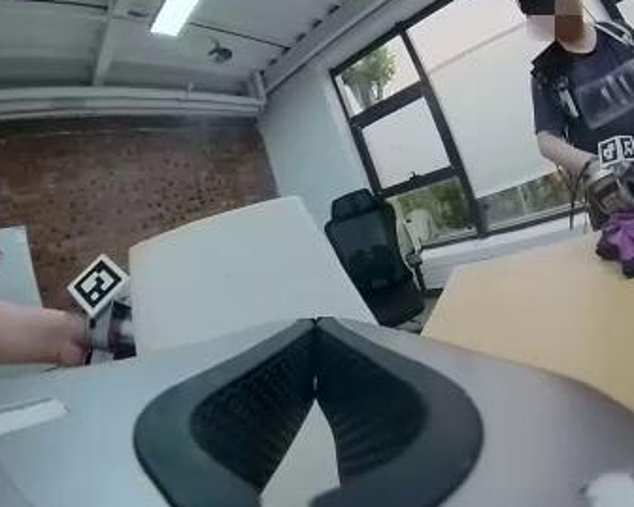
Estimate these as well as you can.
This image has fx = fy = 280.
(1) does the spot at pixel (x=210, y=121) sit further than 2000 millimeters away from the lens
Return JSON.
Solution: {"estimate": true}
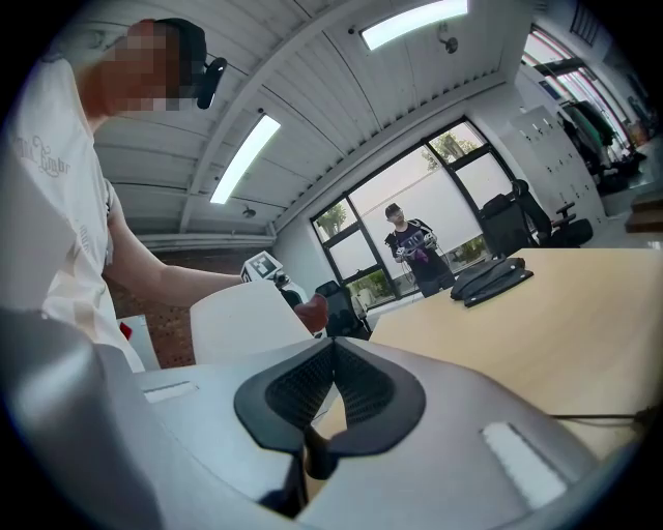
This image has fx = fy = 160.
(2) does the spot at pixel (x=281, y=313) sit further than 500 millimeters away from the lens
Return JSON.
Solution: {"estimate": false}
